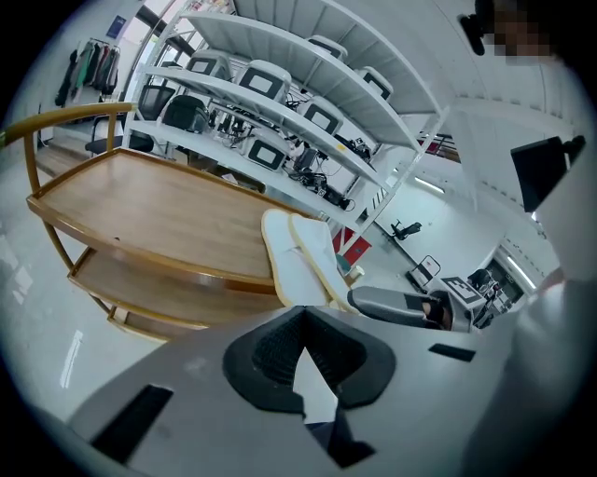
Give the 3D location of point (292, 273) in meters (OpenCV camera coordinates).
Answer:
(-0.014, 0.051, 0.196)

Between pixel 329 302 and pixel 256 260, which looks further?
pixel 256 260

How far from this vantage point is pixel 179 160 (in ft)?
2.232

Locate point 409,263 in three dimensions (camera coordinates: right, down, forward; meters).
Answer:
(3.324, 0.791, 3.710)

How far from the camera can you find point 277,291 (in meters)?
0.167

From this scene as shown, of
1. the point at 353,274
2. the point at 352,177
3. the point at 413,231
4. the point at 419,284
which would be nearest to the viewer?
the point at 353,274

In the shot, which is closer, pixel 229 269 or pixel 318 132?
pixel 229 269

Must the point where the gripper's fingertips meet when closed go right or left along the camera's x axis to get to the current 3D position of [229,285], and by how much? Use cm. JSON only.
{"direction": "left", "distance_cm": 9.6}

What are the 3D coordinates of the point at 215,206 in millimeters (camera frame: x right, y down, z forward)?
(-179, -64, 258)

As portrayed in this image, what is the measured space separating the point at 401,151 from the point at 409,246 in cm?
375.0

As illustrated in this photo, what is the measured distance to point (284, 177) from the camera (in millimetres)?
1051

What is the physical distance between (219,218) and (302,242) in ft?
0.532

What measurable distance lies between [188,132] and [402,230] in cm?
506.9

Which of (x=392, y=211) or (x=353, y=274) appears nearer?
(x=353, y=274)

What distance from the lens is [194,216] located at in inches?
8.22

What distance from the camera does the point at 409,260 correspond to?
3694 millimetres

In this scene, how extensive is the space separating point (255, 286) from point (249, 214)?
0.610 ft

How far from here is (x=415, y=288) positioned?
288.5cm

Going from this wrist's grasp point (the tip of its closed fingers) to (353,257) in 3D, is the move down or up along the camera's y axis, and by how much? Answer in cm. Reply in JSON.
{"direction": "down", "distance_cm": 14.7}

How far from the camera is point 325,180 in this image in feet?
3.866

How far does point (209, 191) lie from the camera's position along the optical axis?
11.16 inches

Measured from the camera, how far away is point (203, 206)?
240 mm

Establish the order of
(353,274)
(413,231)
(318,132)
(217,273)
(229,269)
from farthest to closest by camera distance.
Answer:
(413,231) > (318,132) > (353,274) > (229,269) > (217,273)

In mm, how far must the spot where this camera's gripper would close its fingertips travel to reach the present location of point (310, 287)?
79

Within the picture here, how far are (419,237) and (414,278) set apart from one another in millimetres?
1488

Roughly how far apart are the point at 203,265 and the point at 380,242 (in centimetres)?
450.4

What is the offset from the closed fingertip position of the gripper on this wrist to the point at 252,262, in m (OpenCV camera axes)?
(-0.083, -0.017, 0.093)
